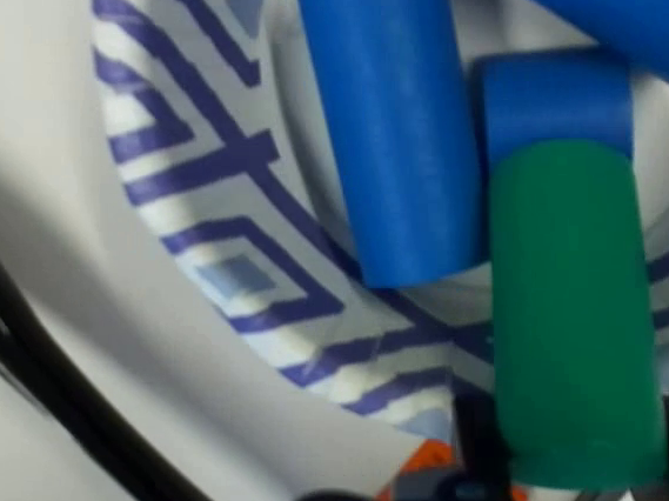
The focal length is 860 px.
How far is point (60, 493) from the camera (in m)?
0.21
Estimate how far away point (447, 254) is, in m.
0.17
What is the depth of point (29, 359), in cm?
17.7
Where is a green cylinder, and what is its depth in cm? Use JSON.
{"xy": [574, 334], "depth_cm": 15.0}
